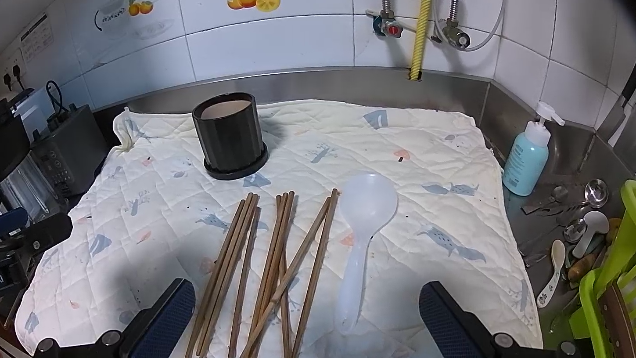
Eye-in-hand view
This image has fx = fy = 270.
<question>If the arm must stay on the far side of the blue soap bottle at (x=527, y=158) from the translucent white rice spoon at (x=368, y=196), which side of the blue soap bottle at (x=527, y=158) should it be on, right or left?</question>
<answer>right</answer>
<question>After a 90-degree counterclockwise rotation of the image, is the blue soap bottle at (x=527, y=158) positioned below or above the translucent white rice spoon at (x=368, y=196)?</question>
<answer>above</answer>
